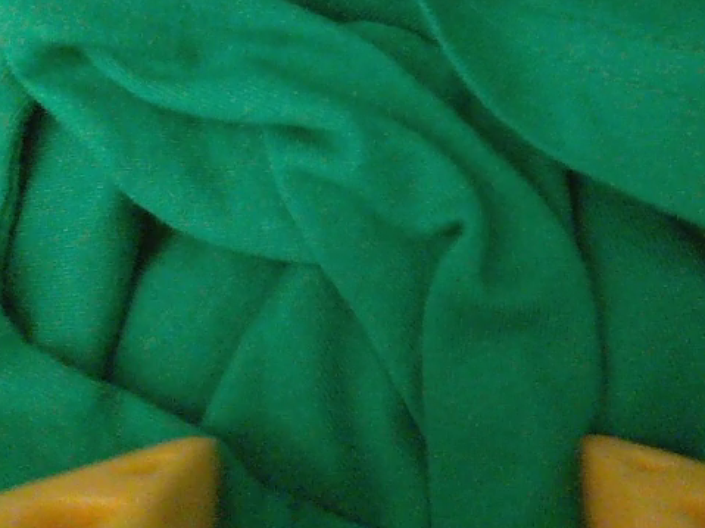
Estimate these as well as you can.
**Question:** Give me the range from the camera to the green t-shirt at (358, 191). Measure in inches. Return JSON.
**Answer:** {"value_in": 3.4}

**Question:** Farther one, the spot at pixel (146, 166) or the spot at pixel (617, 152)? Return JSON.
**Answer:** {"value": "spot at pixel (146, 166)"}

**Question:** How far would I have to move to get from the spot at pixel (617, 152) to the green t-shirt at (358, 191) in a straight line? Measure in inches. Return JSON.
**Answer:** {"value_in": 1.4}

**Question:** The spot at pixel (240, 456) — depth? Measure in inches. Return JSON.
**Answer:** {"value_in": 3.7}

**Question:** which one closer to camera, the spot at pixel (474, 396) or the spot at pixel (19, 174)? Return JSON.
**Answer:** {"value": "spot at pixel (474, 396)"}

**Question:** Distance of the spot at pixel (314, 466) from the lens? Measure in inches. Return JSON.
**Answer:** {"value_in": 3.6}

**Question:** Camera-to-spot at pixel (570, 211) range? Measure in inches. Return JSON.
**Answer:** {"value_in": 3.3}

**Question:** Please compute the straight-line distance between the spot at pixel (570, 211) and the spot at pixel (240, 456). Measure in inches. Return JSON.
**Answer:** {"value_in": 2.5}

